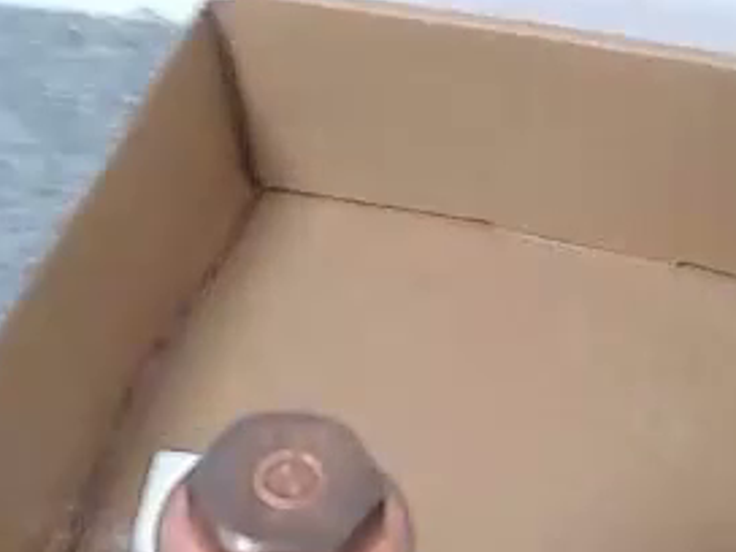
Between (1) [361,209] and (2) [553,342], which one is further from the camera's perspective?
(1) [361,209]

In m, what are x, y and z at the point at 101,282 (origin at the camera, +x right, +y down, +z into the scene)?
(-0.060, 0.002, 0.273)

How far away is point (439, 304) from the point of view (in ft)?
1.038

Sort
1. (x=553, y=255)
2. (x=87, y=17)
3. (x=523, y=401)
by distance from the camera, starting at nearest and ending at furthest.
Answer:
1. (x=523, y=401)
2. (x=553, y=255)
3. (x=87, y=17)

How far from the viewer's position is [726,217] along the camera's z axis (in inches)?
11.99

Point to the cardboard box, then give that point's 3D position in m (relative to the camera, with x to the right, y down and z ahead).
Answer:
(593, 144), at (0.055, -0.032, 0.302)

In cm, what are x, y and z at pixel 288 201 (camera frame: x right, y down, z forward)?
(-2.2, -2.0, 34.1)

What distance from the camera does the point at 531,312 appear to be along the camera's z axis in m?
0.313

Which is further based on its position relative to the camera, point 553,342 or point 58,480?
point 553,342

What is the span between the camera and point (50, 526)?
0.268 m

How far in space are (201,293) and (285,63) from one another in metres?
0.062

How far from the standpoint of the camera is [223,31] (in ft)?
1.003

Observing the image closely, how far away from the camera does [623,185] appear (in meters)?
0.308

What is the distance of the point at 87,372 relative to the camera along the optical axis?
0.270m

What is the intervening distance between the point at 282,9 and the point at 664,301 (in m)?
0.120

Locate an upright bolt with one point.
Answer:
(288, 523)

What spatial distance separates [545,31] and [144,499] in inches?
5.58

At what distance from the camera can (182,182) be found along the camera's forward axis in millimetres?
302
